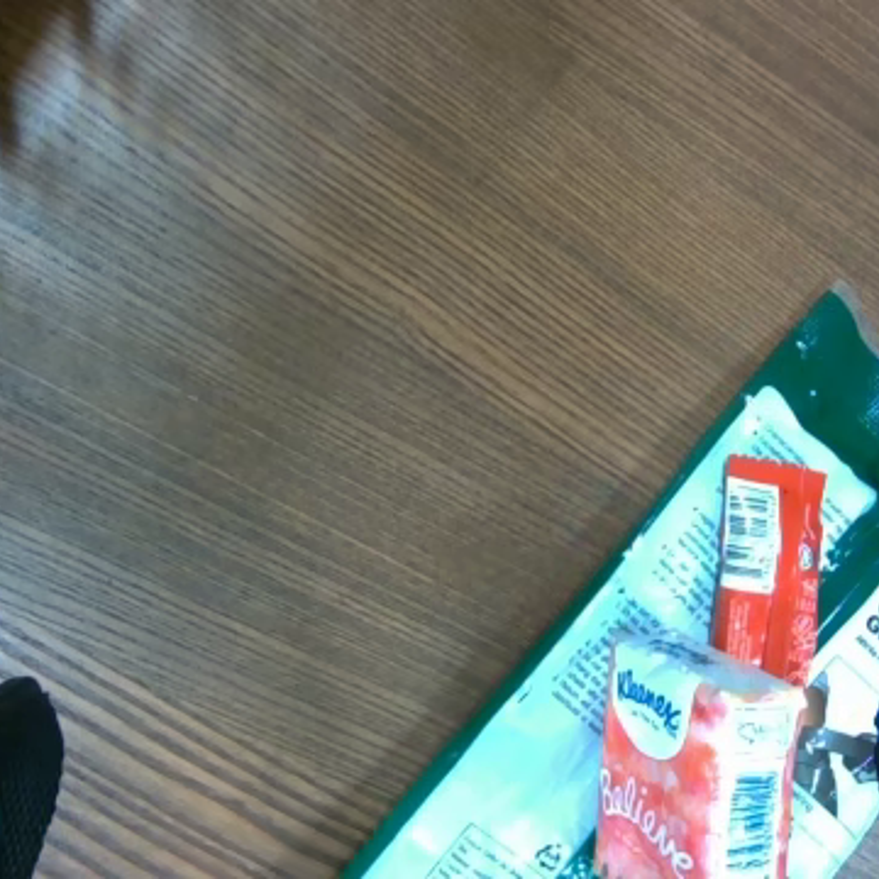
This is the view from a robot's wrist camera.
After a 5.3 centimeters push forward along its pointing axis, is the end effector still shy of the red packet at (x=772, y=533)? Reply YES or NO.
YES
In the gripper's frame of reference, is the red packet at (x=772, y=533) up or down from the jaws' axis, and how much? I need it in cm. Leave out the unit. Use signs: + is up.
-5.3
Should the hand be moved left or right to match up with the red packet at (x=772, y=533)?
right
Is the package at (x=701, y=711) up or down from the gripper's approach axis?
down
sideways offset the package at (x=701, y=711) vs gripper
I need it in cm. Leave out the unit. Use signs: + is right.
+5.5
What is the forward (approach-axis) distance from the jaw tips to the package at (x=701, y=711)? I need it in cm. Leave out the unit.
7.1
